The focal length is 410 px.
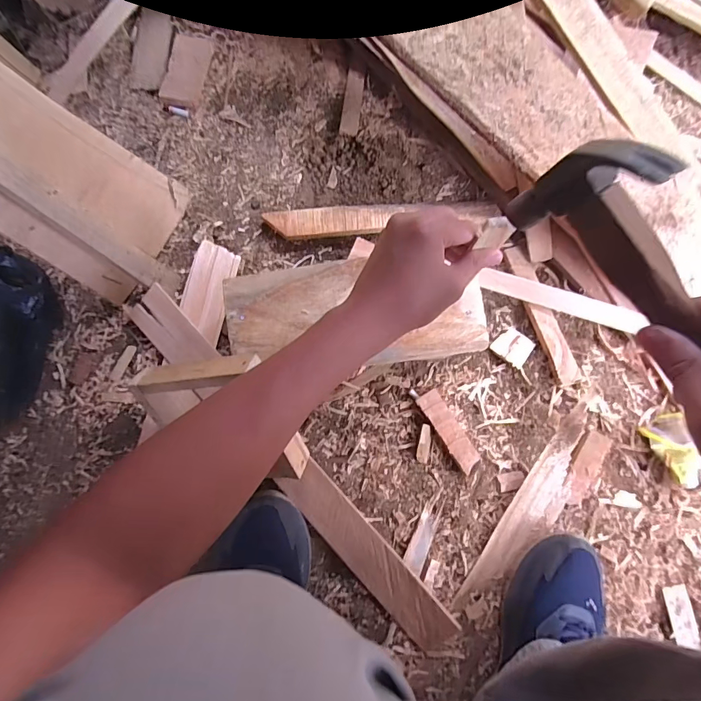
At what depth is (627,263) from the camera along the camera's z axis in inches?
9.57

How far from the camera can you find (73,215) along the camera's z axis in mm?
429

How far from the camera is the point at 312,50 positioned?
0.617 m

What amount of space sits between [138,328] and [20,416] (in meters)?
0.179

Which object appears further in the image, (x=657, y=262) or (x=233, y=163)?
(x=233, y=163)

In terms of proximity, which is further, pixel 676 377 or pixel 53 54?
pixel 53 54

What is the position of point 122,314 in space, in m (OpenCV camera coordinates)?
(-0.291, -0.046, 0.530)

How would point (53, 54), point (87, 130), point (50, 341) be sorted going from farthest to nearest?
point (53, 54), point (50, 341), point (87, 130)

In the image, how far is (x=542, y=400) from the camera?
56.4 centimetres

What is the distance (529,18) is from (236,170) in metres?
0.406

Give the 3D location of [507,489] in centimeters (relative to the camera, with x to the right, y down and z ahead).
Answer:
(20.3, 17.9, 53.5)

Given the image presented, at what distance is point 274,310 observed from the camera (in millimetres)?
430

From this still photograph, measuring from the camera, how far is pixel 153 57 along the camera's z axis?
603mm

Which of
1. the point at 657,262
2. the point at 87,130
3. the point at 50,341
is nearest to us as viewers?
the point at 657,262

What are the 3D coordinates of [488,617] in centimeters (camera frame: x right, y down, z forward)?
(16.8, 32.4, 50.3)

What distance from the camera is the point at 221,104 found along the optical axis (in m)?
0.602

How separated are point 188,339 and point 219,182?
0.235 metres

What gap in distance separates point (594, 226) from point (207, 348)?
0.422m

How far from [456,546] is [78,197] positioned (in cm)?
59.1

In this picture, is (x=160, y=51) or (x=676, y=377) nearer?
(x=676, y=377)

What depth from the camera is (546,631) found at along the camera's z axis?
44.7 cm

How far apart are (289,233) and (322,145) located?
0.149 m

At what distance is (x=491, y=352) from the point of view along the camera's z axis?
57.3cm
